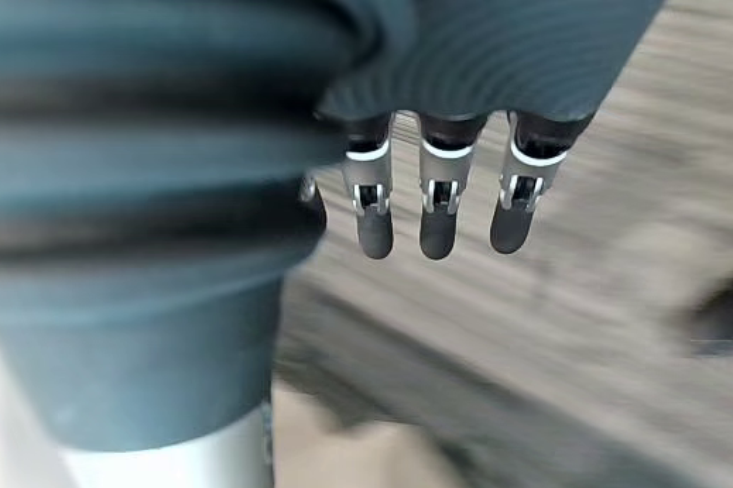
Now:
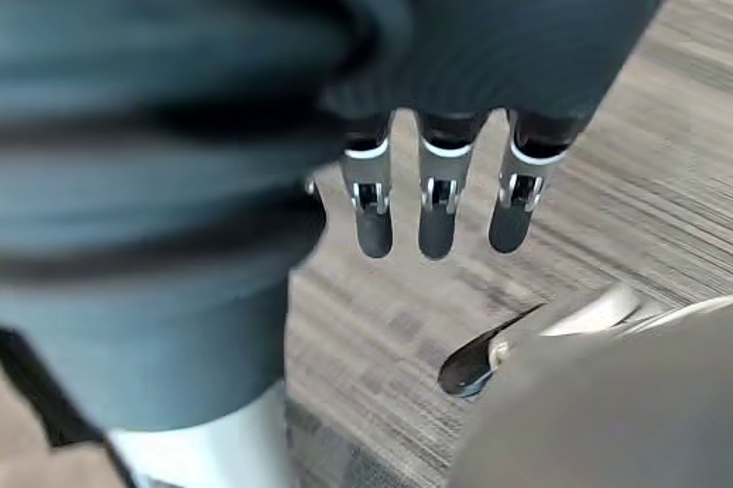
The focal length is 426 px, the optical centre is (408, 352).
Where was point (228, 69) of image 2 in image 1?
on the gripper
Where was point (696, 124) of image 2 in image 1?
out of view
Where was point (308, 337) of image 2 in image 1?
[537, 333]
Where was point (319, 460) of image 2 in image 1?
[582, 467]
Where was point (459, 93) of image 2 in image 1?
on the gripper
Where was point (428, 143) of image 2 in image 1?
on the gripper
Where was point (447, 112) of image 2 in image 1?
on the gripper
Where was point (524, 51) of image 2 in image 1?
on the gripper
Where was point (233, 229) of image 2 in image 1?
on the gripper
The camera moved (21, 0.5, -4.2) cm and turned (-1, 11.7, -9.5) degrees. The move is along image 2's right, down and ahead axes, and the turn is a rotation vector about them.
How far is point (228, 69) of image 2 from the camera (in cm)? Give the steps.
In image 1: it moves with the camera, so can't triangulate
Depth by eye ≈ 5.3 cm
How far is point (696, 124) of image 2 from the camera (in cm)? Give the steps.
In image 1: out of view, so can't triangulate
Depth by eye ≈ 54.5 cm
